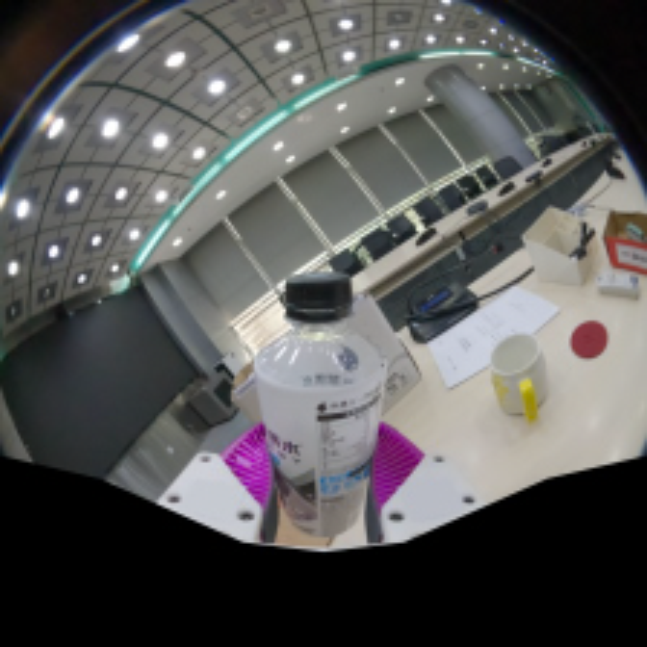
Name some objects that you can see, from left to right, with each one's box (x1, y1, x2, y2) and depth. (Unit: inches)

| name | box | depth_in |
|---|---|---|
| white box | [231, 295, 422, 425] | 17.8 |
| black office chair | [329, 251, 364, 277] | 177.9 |
| black office chair | [361, 228, 396, 260] | 180.1 |
| black office chair | [387, 214, 416, 246] | 185.1 |
| black electronic device | [407, 283, 477, 344] | 23.4 |
| black office chair | [413, 196, 445, 228] | 175.6 |
| white paper sheet | [427, 286, 560, 387] | 18.6 |
| black office chair | [439, 185, 468, 214] | 176.2 |
| black office chair | [456, 176, 482, 199] | 177.5 |
| black office chair | [477, 165, 500, 191] | 171.4 |
| white mug | [491, 335, 549, 422] | 11.3 |
| black office chair | [494, 156, 523, 179] | 88.4 |

